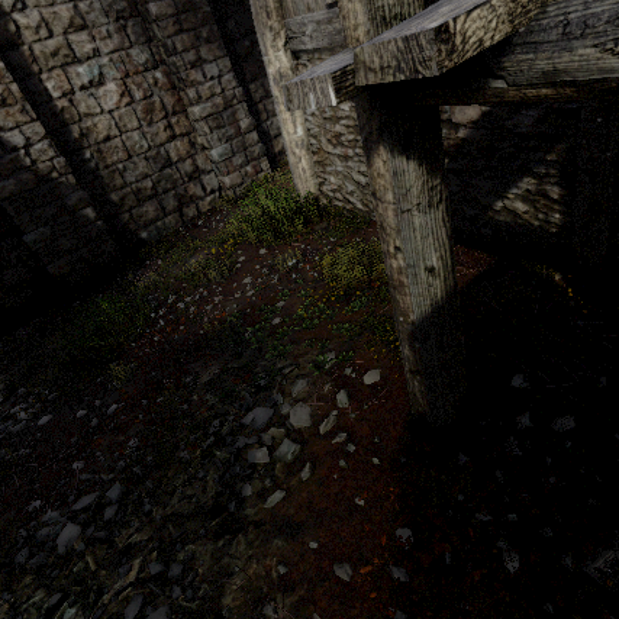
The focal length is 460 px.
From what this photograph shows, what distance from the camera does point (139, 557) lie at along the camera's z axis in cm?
354

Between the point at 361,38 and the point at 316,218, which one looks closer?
the point at 361,38

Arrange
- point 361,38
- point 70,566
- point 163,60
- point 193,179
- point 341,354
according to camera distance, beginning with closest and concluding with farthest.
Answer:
point 361,38 < point 70,566 < point 341,354 < point 163,60 < point 193,179

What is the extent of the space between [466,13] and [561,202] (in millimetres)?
3428

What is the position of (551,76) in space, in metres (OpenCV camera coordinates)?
(0.79, -0.76, 1.47)

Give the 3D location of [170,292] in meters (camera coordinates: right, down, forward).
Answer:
(-2.28, -0.29, 7.67)

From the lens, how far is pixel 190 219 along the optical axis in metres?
10.9

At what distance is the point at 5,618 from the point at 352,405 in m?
2.99

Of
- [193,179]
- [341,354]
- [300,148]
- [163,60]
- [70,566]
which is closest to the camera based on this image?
[70,566]

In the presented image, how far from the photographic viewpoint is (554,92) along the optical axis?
151cm

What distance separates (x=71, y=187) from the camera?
28.7 ft

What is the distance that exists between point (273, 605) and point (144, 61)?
10.0m

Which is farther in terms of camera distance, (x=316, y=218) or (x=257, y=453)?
(x=316, y=218)

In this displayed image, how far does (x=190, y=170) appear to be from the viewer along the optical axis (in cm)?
1064

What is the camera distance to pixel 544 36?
1450 mm

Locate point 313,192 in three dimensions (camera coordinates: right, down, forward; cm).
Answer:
(8, -206, 805)

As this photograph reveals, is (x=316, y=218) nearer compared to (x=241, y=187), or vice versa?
(x=316, y=218)

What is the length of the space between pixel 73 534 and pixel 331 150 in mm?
5904

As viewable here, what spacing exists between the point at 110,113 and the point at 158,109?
1025mm

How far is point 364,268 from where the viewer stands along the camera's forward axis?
19.3ft

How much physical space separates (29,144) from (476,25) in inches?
351

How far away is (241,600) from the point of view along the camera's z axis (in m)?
3.00

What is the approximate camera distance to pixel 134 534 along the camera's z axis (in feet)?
12.3
